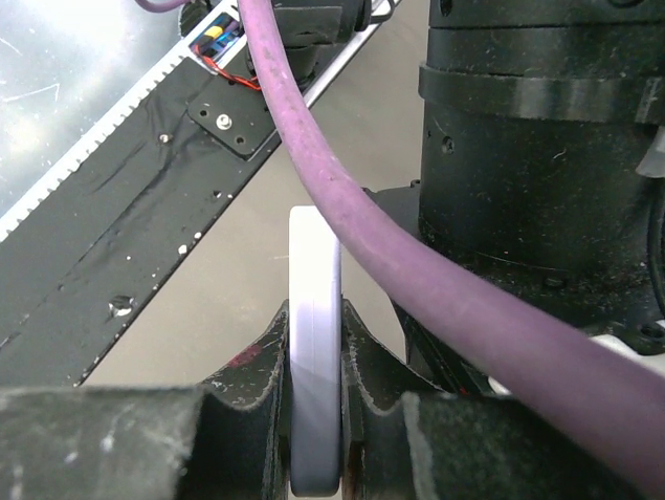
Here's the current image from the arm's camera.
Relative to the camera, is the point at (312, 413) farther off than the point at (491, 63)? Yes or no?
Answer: Yes
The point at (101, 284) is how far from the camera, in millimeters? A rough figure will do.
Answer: 328 mm, roughly.
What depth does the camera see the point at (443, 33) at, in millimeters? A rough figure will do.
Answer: Close to 74 mm.
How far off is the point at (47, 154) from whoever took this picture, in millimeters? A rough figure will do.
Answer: Approximately 337 mm.
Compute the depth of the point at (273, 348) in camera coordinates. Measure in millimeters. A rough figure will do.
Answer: It's 97 mm away.
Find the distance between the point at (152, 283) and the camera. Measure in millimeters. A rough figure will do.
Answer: I'd say 338 mm.
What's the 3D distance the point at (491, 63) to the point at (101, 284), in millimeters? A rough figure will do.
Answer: Straight line: 342 mm.
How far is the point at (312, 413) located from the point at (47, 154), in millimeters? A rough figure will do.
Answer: Around 358 mm, point to point.
